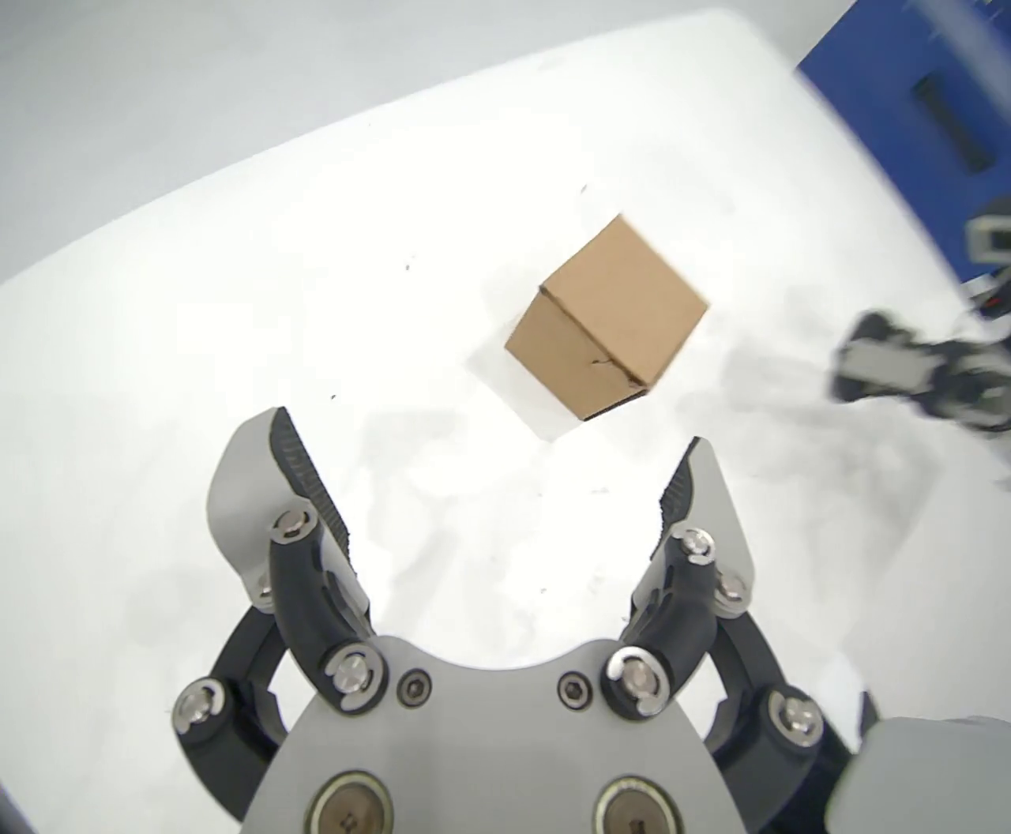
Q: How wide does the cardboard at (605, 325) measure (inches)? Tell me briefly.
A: Something like 4.3 inches.
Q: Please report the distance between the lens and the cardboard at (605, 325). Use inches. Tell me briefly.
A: Its depth is about 8.4 inches.
